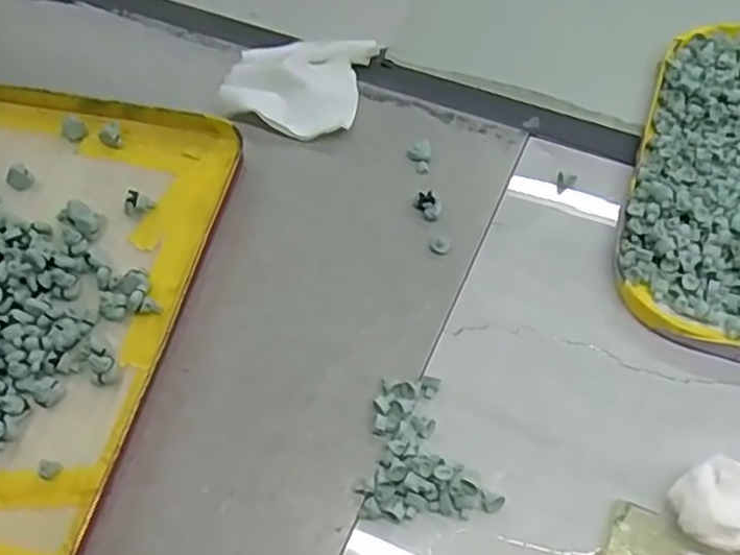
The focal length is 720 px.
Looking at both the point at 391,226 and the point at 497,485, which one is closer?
the point at 497,485

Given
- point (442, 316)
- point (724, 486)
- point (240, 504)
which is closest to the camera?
point (724, 486)

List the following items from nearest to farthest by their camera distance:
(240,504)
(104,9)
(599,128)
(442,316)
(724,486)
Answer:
1. (724,486)
2. (240,504)
3. (442,316)
4. (599,128)
5. (104,9)

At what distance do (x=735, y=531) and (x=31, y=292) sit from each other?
0.309 meters

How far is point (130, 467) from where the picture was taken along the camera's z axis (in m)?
0.302

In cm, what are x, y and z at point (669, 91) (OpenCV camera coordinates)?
(15.7, -9.8, 37.1)

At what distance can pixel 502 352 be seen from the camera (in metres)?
0.319

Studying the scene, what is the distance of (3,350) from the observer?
1.032ft

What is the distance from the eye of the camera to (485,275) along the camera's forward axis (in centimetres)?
34.0

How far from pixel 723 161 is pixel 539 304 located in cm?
12.3

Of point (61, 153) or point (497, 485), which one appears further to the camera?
point (61, 153)

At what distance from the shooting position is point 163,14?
447 millimetres

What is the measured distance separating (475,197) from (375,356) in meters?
0.099

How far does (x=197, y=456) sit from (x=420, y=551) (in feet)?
0.328

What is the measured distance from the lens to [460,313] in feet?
1.084

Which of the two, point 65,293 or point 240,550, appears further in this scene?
point 65,293

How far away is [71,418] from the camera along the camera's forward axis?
31.0 cm

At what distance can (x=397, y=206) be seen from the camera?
1.182 feet

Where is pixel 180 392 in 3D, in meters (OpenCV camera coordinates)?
(-0.083, 0.051, 0.320)

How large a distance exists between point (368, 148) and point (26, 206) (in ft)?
0.577

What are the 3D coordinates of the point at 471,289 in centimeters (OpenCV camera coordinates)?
(4.8, 0.6, 33.7)

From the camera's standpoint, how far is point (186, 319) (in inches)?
13.15

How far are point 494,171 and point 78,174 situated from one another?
0.709 ft
